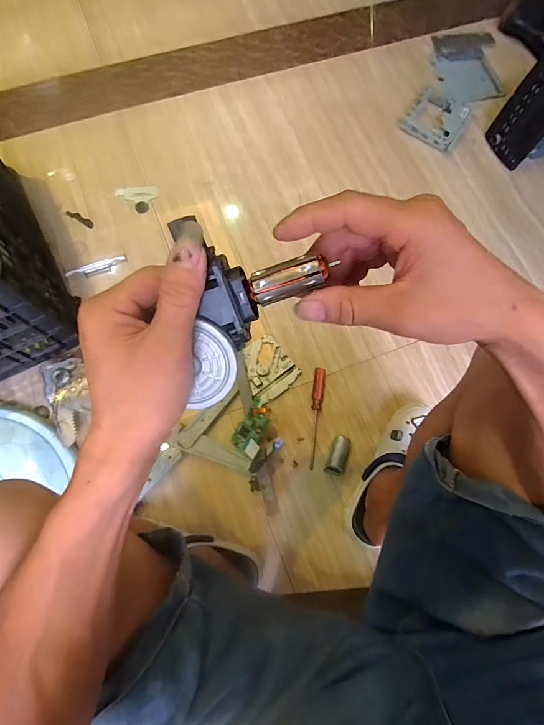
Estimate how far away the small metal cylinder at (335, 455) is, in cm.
72.6
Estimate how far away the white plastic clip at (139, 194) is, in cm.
86.9
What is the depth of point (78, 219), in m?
0.837
